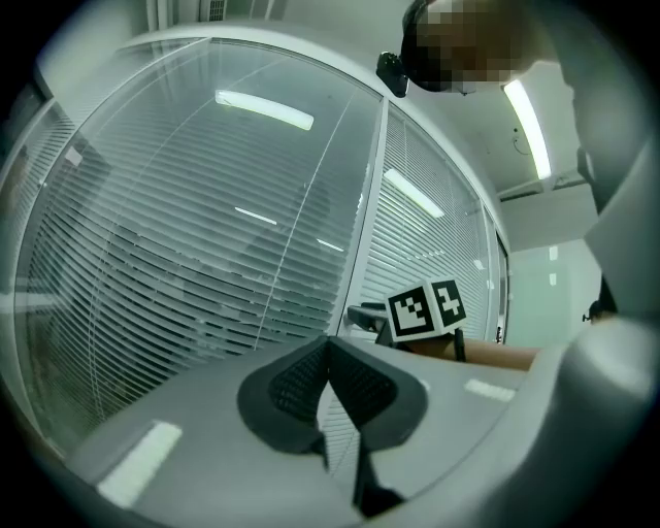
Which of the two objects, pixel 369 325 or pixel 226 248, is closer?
pixel 369 325

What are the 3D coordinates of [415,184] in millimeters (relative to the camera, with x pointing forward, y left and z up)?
(550, -346, 321)

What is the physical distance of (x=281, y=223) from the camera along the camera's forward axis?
331mm

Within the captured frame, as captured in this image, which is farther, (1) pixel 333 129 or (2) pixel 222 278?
(1) pixel 333 129

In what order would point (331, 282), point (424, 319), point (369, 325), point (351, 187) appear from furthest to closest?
point (351, 187) > point (331, 282) > point (369, 325) > point (424, 319)

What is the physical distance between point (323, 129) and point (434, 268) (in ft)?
2.045

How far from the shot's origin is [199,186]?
26.1 centimetres

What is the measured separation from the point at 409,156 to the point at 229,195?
73.3 cm

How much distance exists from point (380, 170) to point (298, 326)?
50.8 cm

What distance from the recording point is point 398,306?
0.587 feet

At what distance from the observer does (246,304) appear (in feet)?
0.926

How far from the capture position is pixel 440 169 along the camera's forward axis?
2.288 ft

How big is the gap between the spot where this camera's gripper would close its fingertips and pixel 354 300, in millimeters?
245

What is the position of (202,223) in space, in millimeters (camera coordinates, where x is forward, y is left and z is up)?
(261, 261, 81)

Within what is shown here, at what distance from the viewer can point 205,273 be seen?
0.256 meters

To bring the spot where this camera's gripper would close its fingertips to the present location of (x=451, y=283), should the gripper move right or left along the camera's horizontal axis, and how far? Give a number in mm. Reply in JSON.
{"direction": "right", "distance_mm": 142}

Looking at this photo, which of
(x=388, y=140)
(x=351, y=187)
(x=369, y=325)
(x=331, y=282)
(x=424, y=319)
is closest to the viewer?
(x=424, y=319)

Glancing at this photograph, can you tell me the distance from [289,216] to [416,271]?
420 millimetres

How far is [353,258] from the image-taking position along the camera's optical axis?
37.8 cm

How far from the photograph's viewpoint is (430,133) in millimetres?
733

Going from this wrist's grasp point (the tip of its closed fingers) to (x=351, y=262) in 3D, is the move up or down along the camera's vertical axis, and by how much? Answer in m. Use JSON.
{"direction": "up", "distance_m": 0.054}

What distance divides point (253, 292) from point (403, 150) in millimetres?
796

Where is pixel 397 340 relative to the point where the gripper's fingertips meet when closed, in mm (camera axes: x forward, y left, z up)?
(61, -75, -43)

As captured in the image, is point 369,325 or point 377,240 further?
point 377,240

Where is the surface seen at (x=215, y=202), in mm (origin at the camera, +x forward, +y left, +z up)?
(275, 245, 128)

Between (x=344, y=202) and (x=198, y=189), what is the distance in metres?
0.356

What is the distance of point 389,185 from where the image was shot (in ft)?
1.583
